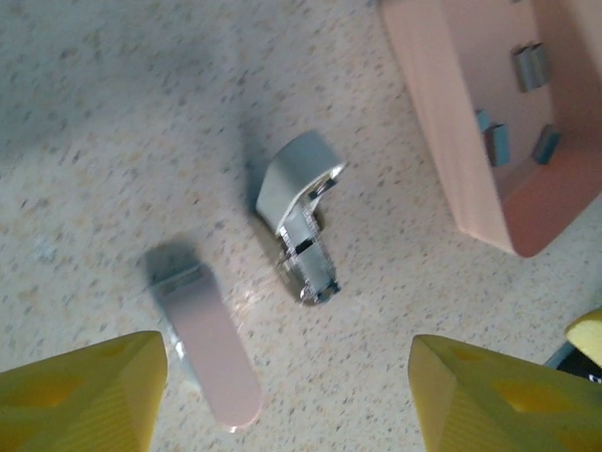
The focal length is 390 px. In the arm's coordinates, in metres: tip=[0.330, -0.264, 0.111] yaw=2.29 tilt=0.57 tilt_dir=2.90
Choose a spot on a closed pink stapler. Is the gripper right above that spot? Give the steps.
Closed pink stapler: pixel (211, 347)
Spot straight below the gripper: (195, 262)
Offset right in the picture ≈ 0.000 m
Offset up in the picture ≈ -0.029 m
Picture right, in the arm's axes = (cos(yaw), sin(yaw)) = (cos(2.29), sin(2.29)) = (-0.659, 0.752)
Picture up, in the arm's axes = (-sin(yaw), cos(yaw)) = (-0.752, -0.659)
Move = offset right × picture right + offset up × picture up = 0.000 × (-0.659, 0.752) + (-0.029) × (-0.752, -0.659) = (0.022, 0.019) m
Goal = tip + move = (0.330, -0.264) + (0.022, 0.019) = (0.352, -0.245) m
Length of the move = √(0.022² + 0.019²) = 0.029 m
Lined up (within 0.02 m)? 0.029 ≥ 0.02, so no
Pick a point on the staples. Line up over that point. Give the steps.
Staples: pixel (532, 65)
Spot straight below the gripper: (195, 262)
Offset right in the picture ≈ 0.227 m
Offset up in the picture ≈ 0.102 m
Picture right, in the arm's axes = (cos(yaw), sin(yaw)) = (cos(2.29), sin(2.29)) = (-0.659, 0.752)
Picture up, in the arm's axes = (-sin(yaw), cos(yaw)) = (-0.752, -0.659)
Move = offset right × picture right + offset up × picture up = 0.227 × (-0.659, 0.752) + 0.102 × (-0.752, -0.659) = (-0.226, 0.103) m
Goal = tip + move = (0.330, -0.264) + (-0.226, 0.103) = (0.104, -0.161) m
Length of the move = √((-0.226)² + 0.103²) = 0.248 m
Already lined up (within 0.02 m)? 0.248 ≥ 0.02, so no
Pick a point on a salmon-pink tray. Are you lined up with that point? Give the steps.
Salmon-pink tray: pixel (441, 100)
Spot straight below the gripper: (195, 262)
Offset right in the picture ≈ 0.124 m
Offset up in the picture ≈ 0.072 m
Picture right, in the arm's axes = (cos(yaw), sin(yaw)) = (cos(2.29), sin(2.29)) = (-0.659, 0.752)
Picture up, in the arm's axes = (-sin(yaw), cos(yaw)) = (-0.752, -0.659)
Move = offset right × picture right + offset up × picture up = 0.124 × (-0.659, 0.752) + 0.072 × (-0.752, -0.659) = (-0.136, 0.046) m
Goal = tip + move = (0.330, -0.264) + (-0.136, 0.046) = (0.194, -0.218) m
Length of the move = √((-0.136)² + 0.046²) = 0.144 m
Lined up (within 0.02 m)? 0.144 ≥ 0.02, so no
